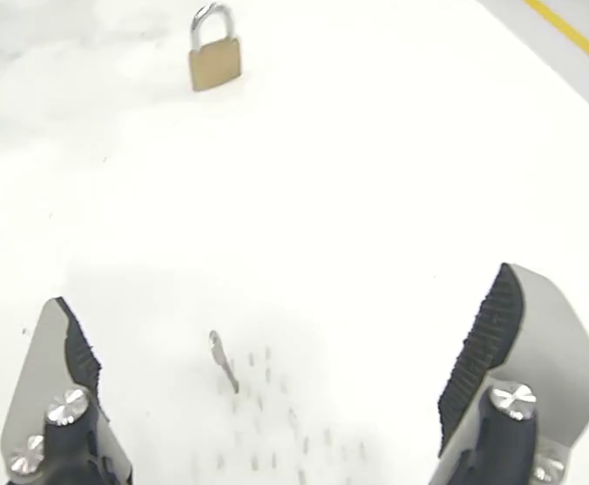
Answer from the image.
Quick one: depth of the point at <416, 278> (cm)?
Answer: about 26.9 centimeters
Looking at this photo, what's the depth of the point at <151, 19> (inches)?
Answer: about 16.2 inches
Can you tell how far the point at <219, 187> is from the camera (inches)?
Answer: about 11.7 inches
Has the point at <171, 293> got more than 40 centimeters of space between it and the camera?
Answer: no
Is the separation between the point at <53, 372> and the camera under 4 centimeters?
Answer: no
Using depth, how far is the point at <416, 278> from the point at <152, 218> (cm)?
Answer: about 17.7 centimeters
